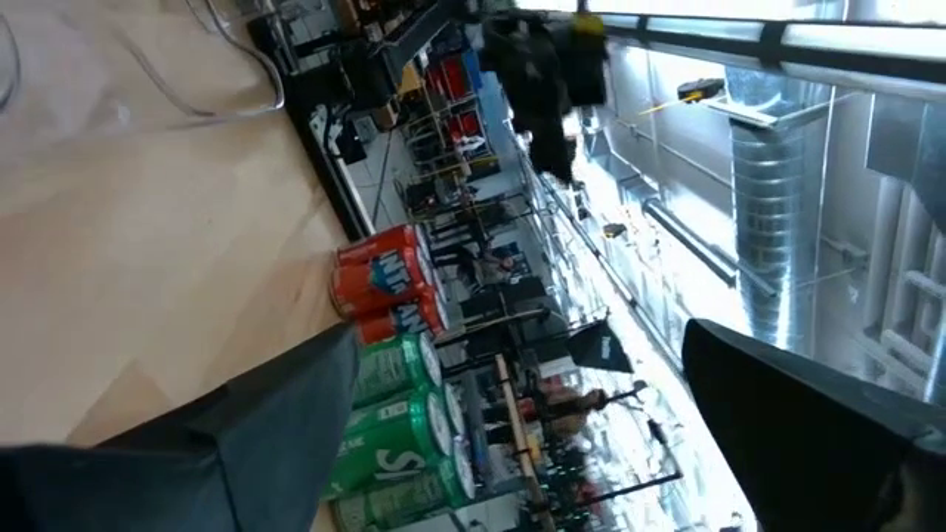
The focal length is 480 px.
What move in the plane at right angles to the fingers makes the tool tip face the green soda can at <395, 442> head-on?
left: 73 millimetres, down: 225 millimetres

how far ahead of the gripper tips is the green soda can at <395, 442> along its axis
234 millimetres

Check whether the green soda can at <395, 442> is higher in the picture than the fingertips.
no

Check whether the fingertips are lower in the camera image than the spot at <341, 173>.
yes

